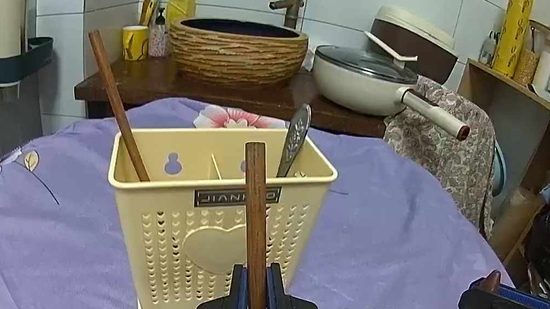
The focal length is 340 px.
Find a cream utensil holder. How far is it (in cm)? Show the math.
Pixel: (222, 226)
Edge pixels: (122, 234), (327, 190)
Apparent span = √((327 - 122)² + (234 - 190)²) = 210 px
Physical span ≈ 13.4 cm
Distance from the camera = focal length × physical span / apparent span = 340 × 13.4 / 210 = 21.7 cm
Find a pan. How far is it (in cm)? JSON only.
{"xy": [369, 77], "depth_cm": 71.1}
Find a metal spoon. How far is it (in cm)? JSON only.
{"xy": [297, 140], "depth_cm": 25.4}
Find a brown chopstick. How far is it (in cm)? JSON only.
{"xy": [257, 235], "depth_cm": 11.4}
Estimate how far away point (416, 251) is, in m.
0.381
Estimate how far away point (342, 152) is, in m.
0.565
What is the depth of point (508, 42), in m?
0.876
